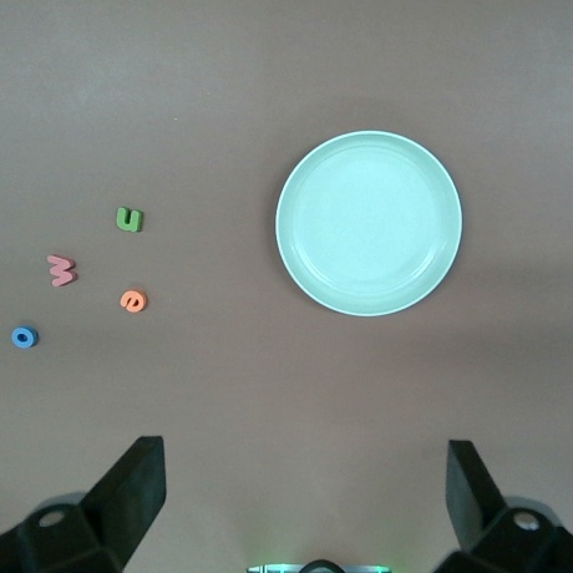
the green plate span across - 20 cm.
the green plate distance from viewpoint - 53 cm.
